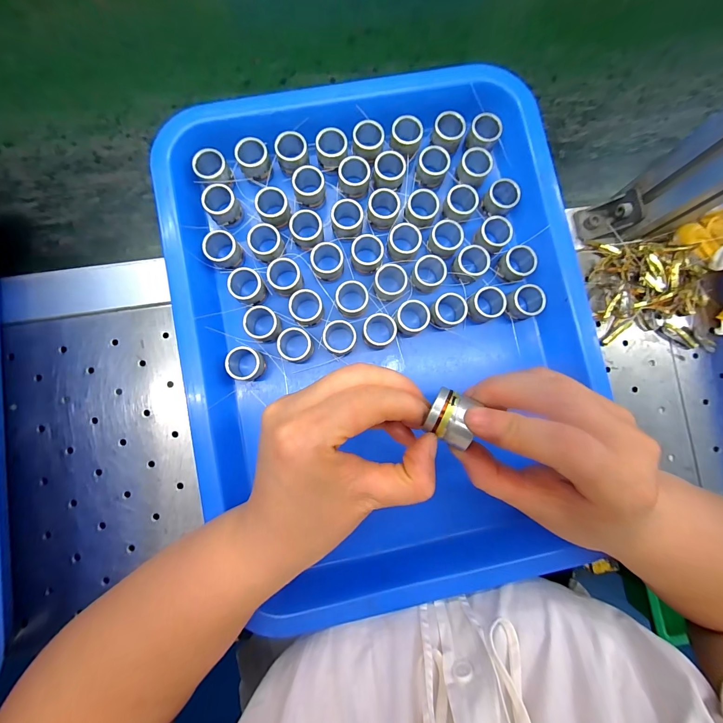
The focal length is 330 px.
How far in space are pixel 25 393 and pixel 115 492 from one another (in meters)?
0.103

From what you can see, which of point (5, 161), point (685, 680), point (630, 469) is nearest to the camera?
point (630, 469)

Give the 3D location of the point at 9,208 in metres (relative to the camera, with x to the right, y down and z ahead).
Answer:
(-0.294, -0.128, 0.276)

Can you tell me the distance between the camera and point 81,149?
0.285 metres

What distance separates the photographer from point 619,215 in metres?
0.272

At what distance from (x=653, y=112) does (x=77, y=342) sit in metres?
0.552

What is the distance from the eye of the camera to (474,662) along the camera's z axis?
0.619 feet

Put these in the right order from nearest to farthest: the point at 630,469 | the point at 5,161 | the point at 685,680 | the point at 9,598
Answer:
the point at 630,469 < the point at 685,680 < the point at 9,598 < the point at 5,161

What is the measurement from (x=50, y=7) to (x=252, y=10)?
177 millimetres

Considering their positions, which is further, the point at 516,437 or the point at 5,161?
the point at 5,161

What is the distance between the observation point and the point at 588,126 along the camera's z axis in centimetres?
30.7

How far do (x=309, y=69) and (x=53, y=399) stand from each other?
356 millimetres

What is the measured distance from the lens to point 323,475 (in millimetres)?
137

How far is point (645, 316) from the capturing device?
0.925ft

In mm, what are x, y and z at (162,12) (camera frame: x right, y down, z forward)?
(-179, -314, 296)

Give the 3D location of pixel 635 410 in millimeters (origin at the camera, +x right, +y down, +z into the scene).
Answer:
(231, 42, 278)

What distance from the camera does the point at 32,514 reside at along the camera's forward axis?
24.6cm

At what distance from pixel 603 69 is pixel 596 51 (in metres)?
0.021

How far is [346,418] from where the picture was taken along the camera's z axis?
14.0cm

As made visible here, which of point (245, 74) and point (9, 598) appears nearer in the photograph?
point (9, 598)

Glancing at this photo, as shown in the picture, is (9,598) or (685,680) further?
(9,598)

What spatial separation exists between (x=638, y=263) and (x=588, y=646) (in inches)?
10.87

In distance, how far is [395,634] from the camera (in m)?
0.204
